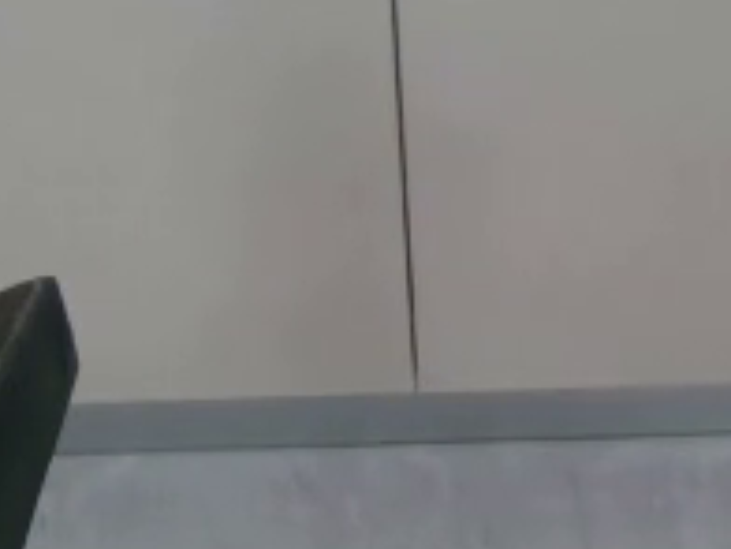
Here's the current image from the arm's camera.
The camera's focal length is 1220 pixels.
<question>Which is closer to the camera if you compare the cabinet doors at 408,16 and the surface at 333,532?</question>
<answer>The cabinet doors at 408,16</answer>
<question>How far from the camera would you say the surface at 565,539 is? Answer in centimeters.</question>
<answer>95.5 centimeters</answer>
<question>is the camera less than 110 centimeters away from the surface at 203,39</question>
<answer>Yes</answer>
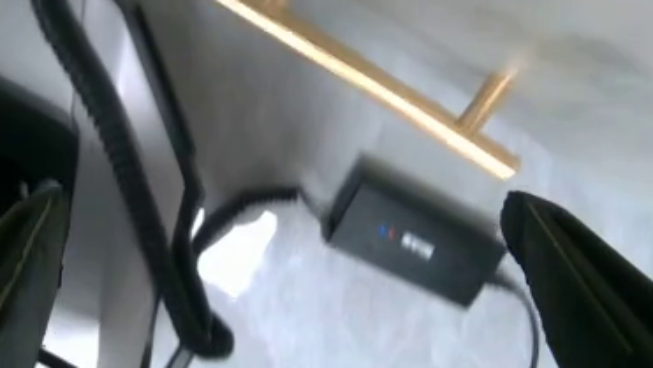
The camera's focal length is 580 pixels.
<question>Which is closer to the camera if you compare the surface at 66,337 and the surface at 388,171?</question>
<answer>The surface at 66,337</answer>
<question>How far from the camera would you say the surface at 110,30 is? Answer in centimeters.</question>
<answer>39.9 centimeters</answer>
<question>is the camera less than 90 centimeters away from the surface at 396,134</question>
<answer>Yes</answer>
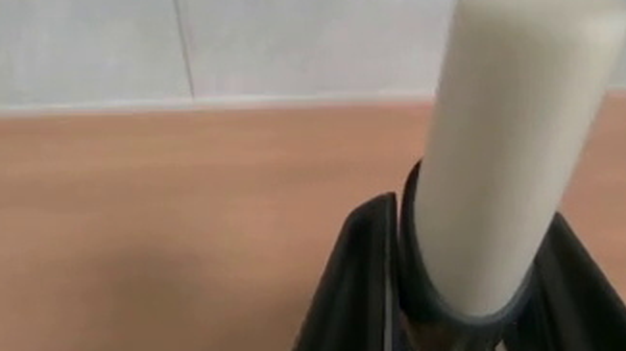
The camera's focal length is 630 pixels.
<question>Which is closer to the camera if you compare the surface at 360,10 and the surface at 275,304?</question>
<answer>The surface at 275,304</answer>
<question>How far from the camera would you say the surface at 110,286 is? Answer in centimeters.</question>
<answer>51.3 centimeters</answer>
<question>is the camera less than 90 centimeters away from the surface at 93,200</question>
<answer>Yes</answer>
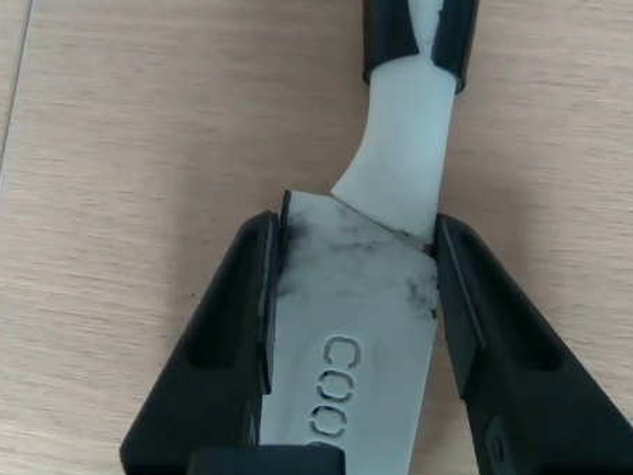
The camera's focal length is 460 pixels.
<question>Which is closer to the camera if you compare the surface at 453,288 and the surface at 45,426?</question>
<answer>The surface at 453,288</answer>
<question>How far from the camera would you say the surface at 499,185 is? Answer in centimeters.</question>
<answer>13.5 centimeters</answer>
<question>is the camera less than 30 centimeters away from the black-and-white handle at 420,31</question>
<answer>Yes</answer>
